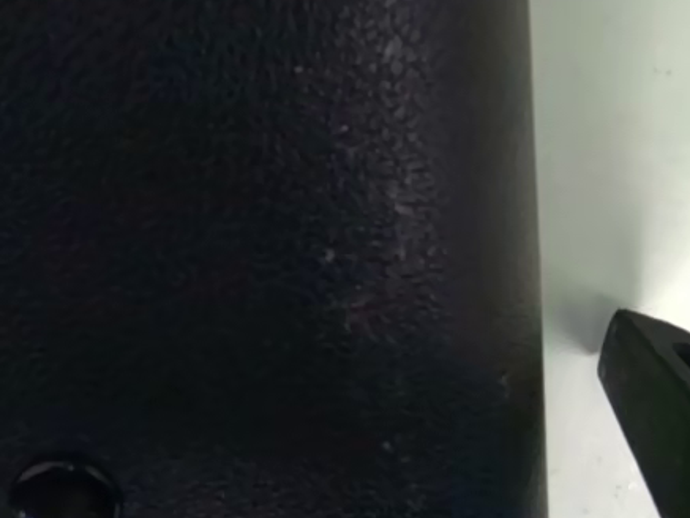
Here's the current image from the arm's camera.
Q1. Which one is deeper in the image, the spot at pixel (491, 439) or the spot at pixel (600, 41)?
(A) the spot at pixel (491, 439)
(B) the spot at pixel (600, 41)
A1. (B) the spot at pixel (600, 41)

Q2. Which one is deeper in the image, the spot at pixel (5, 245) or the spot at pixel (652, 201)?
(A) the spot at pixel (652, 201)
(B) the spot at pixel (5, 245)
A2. (A) the spot at pixel (652, 201)

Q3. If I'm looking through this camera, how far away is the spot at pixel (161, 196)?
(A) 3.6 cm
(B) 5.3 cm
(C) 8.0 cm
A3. (C) 8.0 cm

